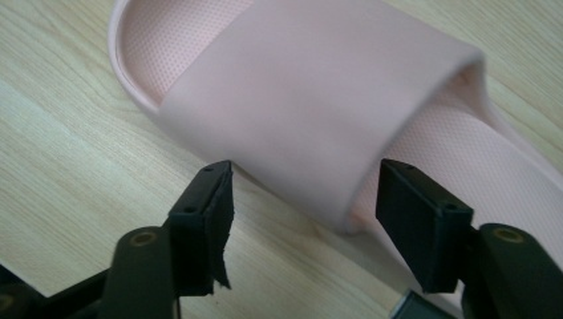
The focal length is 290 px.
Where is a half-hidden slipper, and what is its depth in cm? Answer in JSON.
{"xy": [299, 88], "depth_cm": 13.3}
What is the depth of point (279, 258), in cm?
16.1
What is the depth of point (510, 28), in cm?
16.1
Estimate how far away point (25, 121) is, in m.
0.16
